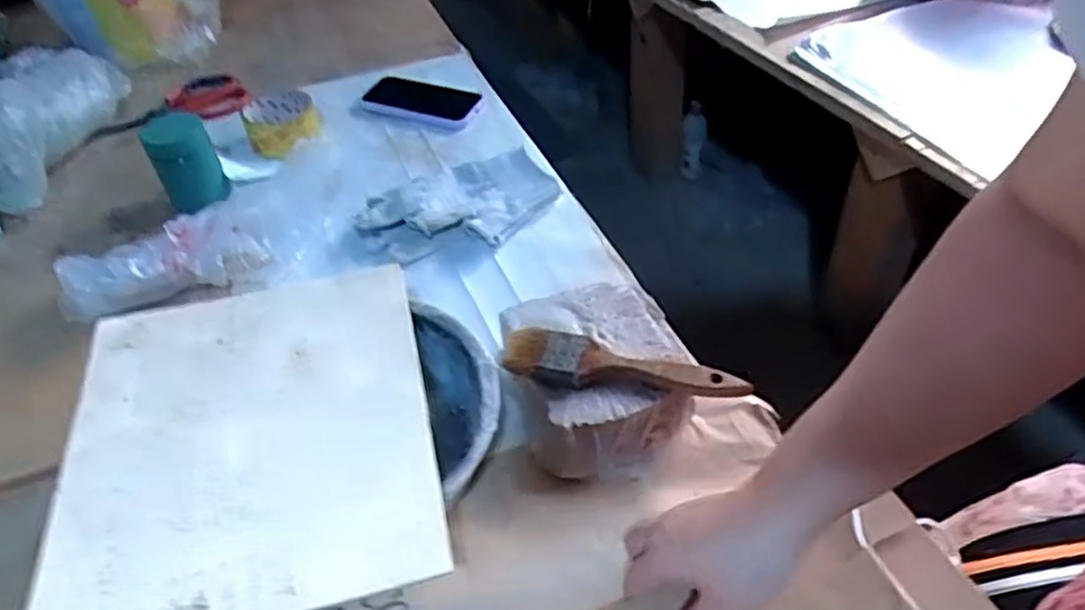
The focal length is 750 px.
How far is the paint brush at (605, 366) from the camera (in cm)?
54.6
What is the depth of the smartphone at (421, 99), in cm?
97.9
